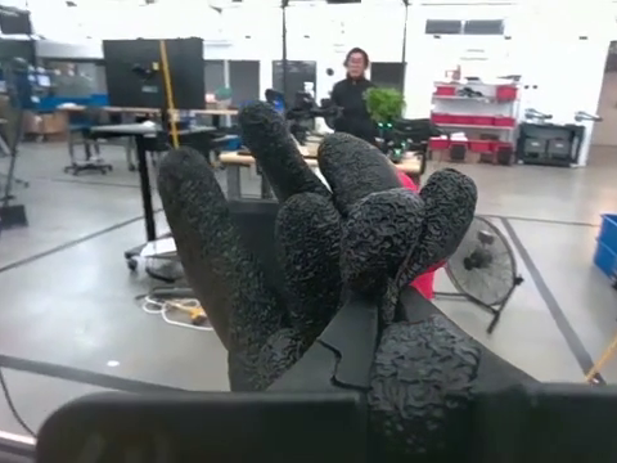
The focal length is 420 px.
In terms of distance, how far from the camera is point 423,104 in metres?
6.47

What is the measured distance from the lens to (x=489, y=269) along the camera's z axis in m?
2.26

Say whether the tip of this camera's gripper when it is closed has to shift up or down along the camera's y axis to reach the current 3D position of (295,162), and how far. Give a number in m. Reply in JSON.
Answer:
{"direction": "up", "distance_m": 0.043}

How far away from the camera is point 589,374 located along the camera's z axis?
1829 millimetres

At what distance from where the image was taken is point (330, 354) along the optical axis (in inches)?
2.68

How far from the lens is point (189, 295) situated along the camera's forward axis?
2645mm

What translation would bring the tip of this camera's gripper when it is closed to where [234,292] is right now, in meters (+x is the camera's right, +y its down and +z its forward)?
(-0.043, 0.001, 0.031)

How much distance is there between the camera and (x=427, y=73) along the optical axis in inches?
248.82

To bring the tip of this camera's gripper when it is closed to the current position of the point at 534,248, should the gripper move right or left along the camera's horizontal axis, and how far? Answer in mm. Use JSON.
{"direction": "right", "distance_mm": 1917}

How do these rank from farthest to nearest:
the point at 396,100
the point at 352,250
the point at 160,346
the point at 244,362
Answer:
the point at 396,100, the point at 160,346, the point at 244,362, the point at 352,250

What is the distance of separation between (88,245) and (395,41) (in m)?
4.84

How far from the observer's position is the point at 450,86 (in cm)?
637.0

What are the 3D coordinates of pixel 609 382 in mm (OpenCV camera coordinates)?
(1385, 695, 1785)

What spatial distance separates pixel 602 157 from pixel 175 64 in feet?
22.83

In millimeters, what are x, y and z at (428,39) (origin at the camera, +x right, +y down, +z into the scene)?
(1836, -2924, 6190)

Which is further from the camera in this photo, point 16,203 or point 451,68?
point 451,68

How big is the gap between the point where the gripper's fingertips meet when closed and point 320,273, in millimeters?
23

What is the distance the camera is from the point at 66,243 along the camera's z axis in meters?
3.68

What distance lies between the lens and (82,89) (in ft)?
20.55

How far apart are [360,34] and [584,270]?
14.926 feet

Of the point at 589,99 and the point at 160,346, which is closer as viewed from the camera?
the point at 160,346

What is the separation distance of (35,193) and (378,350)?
20.492ft

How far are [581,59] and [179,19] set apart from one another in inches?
236.05

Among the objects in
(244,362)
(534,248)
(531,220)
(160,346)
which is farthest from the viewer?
(531,220)

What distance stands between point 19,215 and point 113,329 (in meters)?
2.57

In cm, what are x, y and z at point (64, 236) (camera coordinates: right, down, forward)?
(-215.5, 4.1, 385.9)

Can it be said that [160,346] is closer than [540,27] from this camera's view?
Yes
